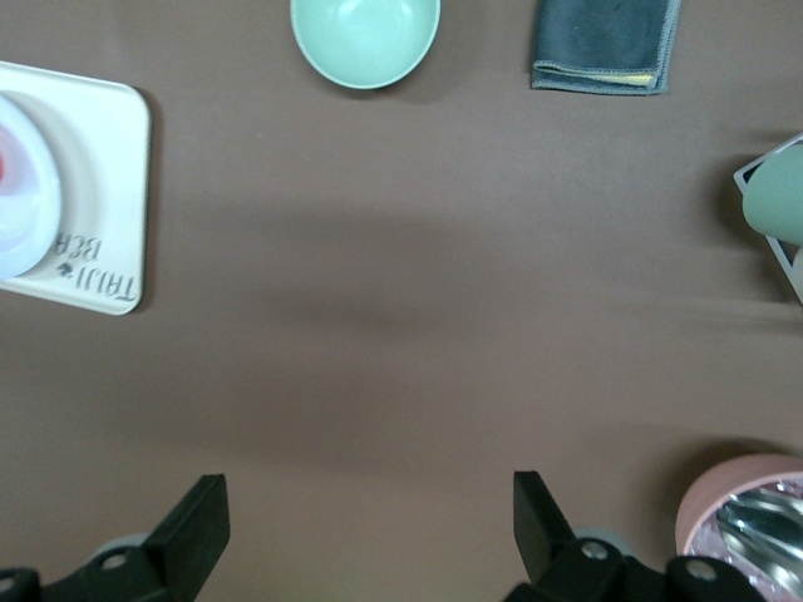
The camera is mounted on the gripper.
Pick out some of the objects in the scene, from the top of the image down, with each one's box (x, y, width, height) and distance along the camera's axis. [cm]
1. mint green bowl: [291, 0, 149, 89], 47.6 cm
2. folded blue cloth: [532, 0, 148, 95], 43.9 cm
3. white rectangular tray: [0, 61, 151, 254], 54.6 cm
4. pink bowl: [675, 454, 128, 102], 45.9 cm

